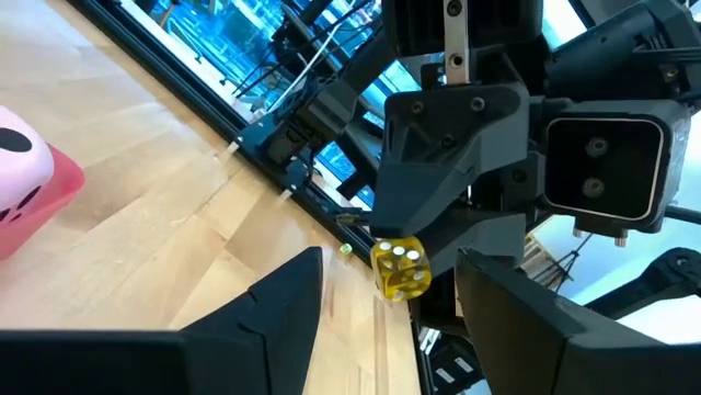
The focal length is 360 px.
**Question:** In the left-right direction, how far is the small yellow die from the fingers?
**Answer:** It comes to 3 mm right.

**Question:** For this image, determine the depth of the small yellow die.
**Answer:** About 103 mm.

